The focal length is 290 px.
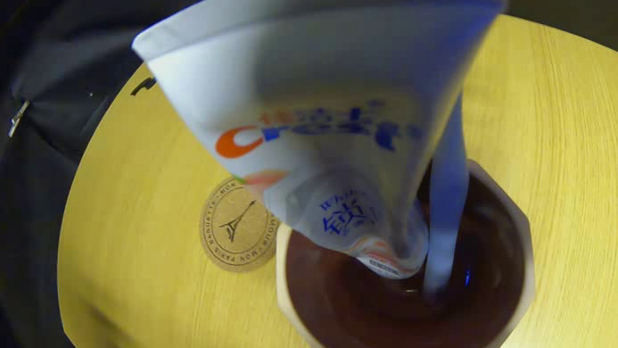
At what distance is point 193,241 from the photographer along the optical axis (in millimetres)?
261

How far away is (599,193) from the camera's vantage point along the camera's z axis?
0.14 m

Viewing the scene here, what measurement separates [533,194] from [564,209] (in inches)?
1.23

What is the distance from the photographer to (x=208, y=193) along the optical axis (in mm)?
275

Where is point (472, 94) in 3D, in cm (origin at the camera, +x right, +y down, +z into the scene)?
(14.0, -8.8, 22.1)

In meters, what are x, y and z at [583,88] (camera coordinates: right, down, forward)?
(0.264, -0.118, 0.182)

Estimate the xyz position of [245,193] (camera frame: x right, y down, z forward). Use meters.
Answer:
(-0.059, 0.018, 0.259)

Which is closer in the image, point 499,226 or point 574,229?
point 499,226

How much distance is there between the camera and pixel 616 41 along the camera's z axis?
0.16 metres

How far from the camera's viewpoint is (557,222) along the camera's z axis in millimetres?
152

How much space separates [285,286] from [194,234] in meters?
0.22

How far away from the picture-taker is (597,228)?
135 millimetres

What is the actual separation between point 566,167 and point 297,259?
22.8 centimetres

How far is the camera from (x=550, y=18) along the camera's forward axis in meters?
0.20

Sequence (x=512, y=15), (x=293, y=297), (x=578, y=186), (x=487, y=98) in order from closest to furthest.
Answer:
1. (x=293, y=297)
2. (x=578, y=186)
3. (x=487, y=98)
4. (x=512, y=15)

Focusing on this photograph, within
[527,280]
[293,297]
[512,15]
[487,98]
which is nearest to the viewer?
[527,280]

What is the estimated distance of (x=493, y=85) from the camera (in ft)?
0.71

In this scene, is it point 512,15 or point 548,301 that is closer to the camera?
point 548,301

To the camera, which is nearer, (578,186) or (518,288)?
(518,288)

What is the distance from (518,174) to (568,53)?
0.21 metres

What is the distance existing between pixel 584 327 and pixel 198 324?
0.34 meters

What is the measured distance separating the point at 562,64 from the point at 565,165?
0.492 ft

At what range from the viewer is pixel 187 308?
0.24 metres
